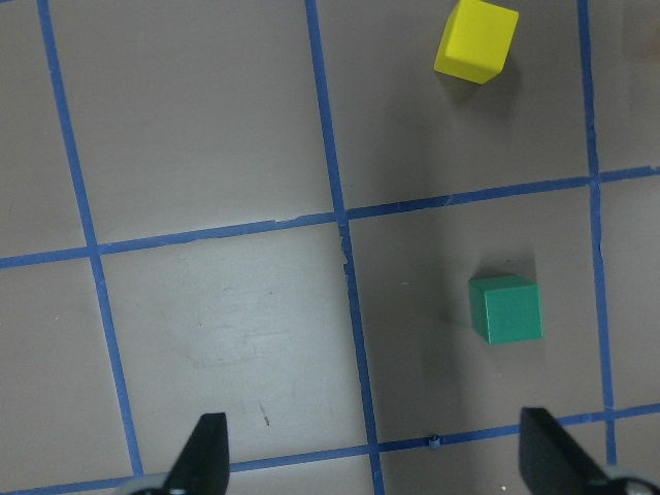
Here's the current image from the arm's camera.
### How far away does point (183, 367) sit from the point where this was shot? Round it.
50 cm.

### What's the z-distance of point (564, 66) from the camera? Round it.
44 cm.

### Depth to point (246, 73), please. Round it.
45 cm.

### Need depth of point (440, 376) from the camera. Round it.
50 cm.

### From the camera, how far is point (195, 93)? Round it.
45 cm.

